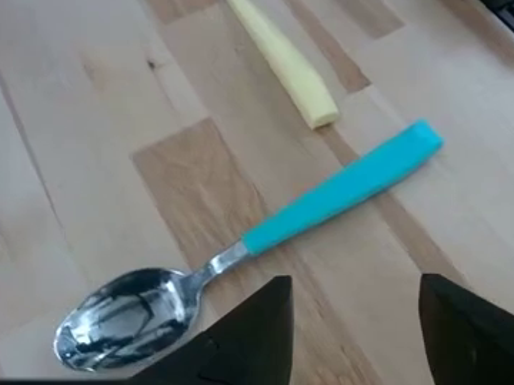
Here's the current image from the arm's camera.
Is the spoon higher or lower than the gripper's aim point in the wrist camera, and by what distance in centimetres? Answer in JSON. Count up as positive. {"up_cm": -4.9}
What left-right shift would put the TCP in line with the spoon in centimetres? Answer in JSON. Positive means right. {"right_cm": -8.6}
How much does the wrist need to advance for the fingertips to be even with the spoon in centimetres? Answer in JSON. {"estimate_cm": 6.2}
